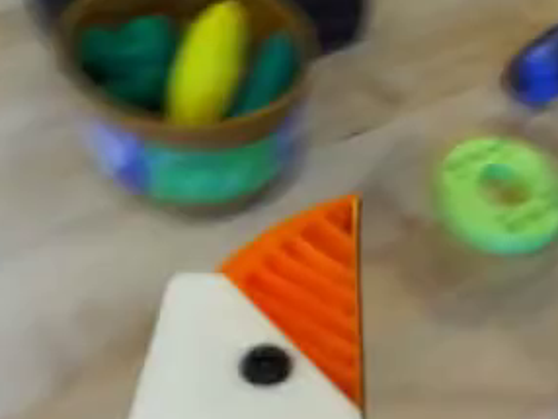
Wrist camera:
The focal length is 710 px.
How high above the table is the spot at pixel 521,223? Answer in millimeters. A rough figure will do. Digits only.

20

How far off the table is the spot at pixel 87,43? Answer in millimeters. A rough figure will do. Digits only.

90

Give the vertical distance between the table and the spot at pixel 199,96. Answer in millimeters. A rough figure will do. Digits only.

83

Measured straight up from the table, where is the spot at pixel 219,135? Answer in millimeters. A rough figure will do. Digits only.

90

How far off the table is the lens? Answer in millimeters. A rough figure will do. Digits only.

370

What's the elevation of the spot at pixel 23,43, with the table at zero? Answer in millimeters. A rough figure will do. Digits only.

0

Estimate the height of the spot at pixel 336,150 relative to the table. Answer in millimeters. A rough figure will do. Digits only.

0

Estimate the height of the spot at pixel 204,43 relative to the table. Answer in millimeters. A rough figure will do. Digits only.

100

